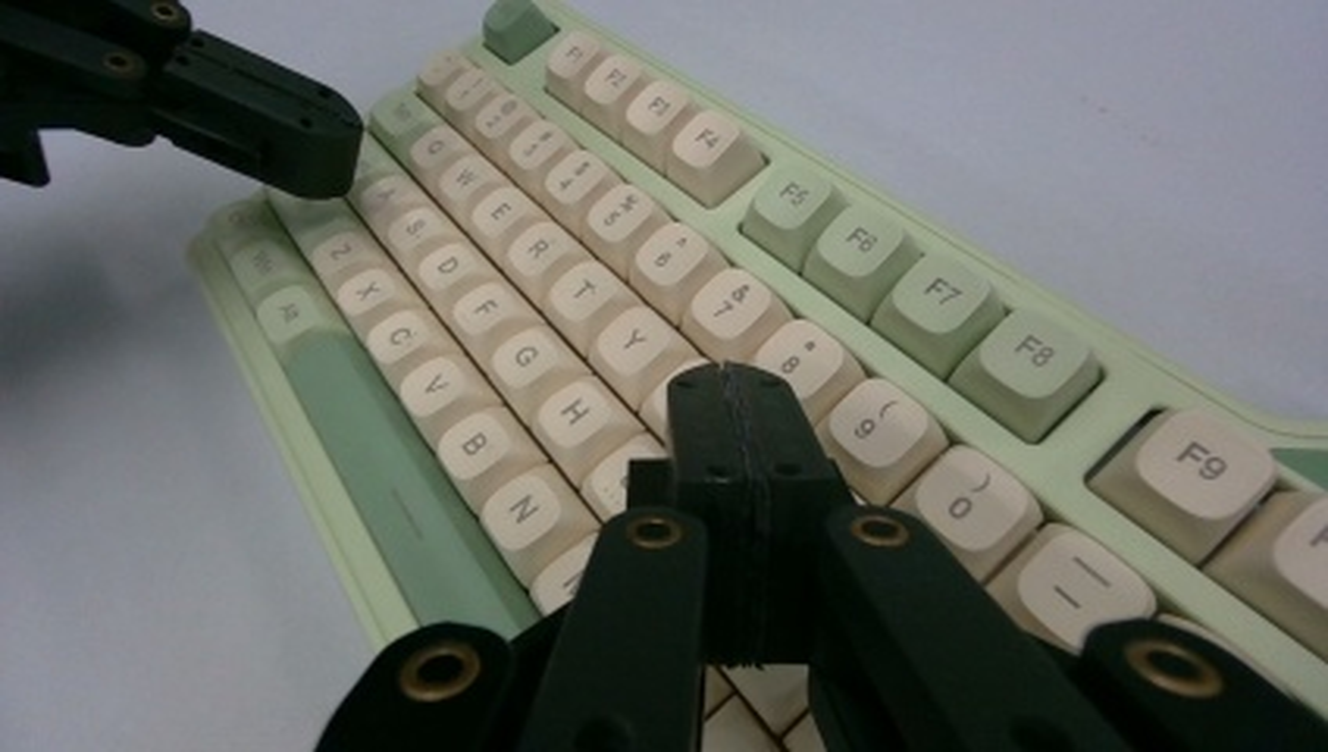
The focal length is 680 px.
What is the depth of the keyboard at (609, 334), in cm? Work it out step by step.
True span ~ 22.7 cm
Endpoints: (213, 304), (1197, 379)
Span in pixels = sqrt((1197 - 213)**2 + (379 - 304)**2) = 987 px
Distance = focal length * true span / span in pixels = 680 * 22.7 / 987 = 15.6 cm
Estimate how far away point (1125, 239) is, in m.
0.17
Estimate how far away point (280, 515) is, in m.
0.17
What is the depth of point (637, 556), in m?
0.07
